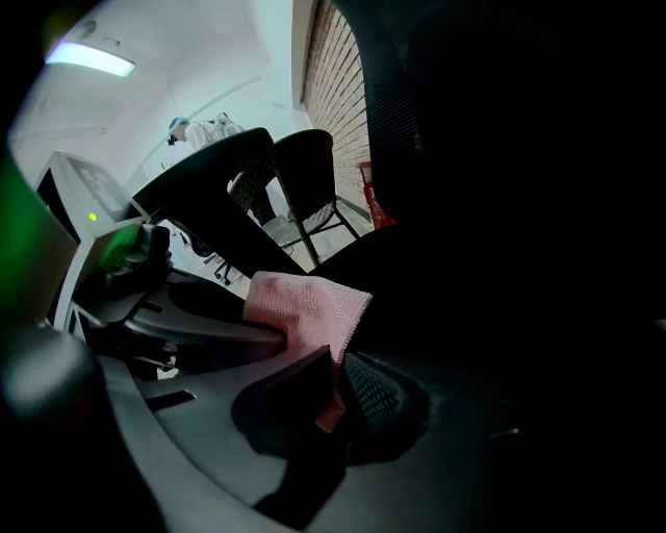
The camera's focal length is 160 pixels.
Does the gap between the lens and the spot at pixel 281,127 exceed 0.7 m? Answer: yes
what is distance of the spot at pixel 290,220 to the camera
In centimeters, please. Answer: 77.9
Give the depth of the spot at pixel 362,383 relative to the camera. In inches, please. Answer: 3.1
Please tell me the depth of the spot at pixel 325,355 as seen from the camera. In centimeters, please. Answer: 9.6
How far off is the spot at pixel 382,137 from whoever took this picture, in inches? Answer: 6.4
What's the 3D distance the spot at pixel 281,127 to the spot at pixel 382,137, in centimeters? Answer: 236.3
